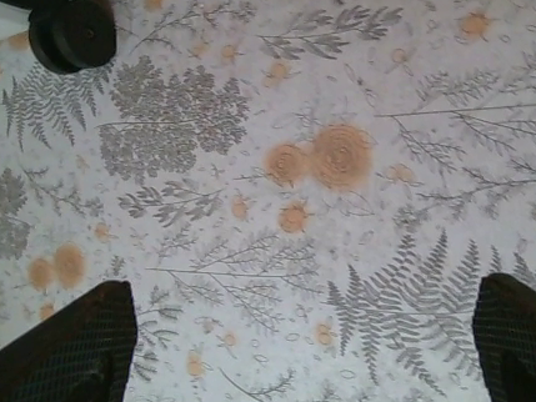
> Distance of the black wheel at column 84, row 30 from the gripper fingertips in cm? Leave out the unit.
36.7
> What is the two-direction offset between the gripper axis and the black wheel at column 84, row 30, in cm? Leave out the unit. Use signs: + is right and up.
[-17.6, -2.8]
